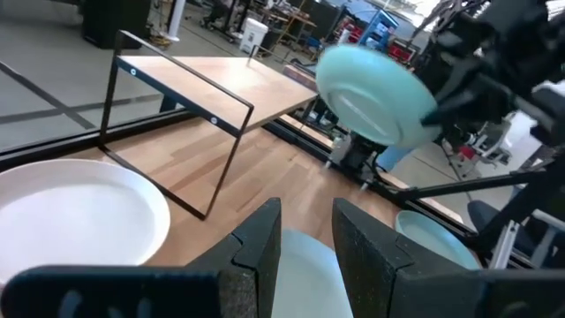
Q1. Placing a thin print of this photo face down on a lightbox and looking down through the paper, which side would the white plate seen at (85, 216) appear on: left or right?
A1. right

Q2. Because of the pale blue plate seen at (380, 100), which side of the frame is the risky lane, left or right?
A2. right

